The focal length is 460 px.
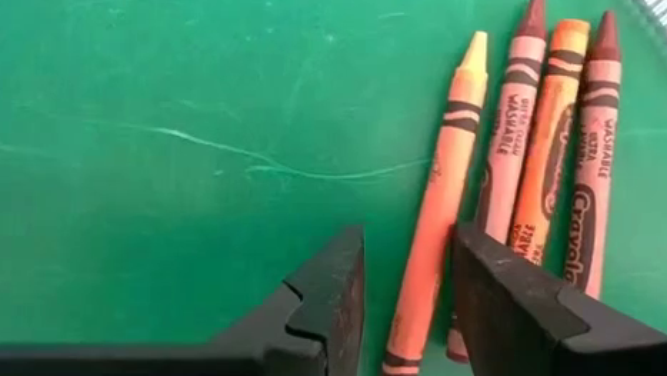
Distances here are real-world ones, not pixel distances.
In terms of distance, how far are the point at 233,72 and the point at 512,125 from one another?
0.223 ft

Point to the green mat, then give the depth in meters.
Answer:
(134, 86), 0.112 meters

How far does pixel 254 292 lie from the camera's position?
4.48 inches

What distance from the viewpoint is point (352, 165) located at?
0.11m

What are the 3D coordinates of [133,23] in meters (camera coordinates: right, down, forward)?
(-0.047, -0.039, 0.111)

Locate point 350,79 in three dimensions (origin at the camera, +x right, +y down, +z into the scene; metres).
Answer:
(0.004, -0.027, 0.113)

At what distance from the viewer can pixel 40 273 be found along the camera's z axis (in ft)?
0.37

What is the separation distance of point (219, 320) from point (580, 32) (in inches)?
4.41

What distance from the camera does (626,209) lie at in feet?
0.38

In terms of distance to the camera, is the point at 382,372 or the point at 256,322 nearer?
the point at 256,322

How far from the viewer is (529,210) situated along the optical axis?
0.11 metres

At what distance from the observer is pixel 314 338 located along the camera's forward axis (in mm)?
60

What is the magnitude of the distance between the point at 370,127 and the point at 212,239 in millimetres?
46

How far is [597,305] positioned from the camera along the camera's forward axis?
2.60 inches

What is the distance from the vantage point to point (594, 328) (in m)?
0.06

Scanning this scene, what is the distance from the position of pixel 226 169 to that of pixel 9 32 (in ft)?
0.19

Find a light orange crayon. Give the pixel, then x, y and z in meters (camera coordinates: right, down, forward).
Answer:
(430, 225), at (0.023, 0.009, 0.109)
